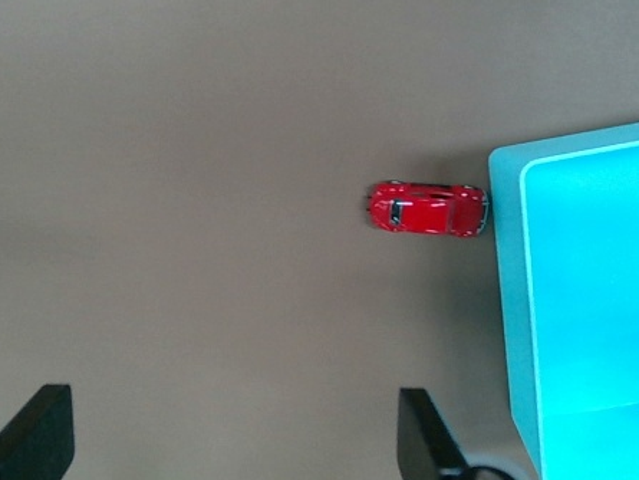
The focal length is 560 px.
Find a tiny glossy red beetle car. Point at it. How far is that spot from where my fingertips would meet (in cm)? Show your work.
Where the fingertips would meet: at (241, 400), depth ≈ 16.4 cm
Tiny glossy red beetle car: at (420, 209), depth ≈ 50.2 cm
Ahead = object depth - fingertip depth = 50.2 - 16.4 = 33.8 cm
Right of the fingertips ≈ 13.9 cm
Down from the fingertips ≈ -5.0 cm
Straight-line distance = sqrt(ahead^2 + right^2 + down^2) = sqrt(33.8^2 + 13.9^2 + (-5.0)^2) = 36.9 cm
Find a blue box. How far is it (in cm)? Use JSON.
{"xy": [613, 217], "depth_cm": 53.2}
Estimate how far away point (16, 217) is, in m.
0.543
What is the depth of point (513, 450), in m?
0.603
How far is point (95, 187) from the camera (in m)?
0.533
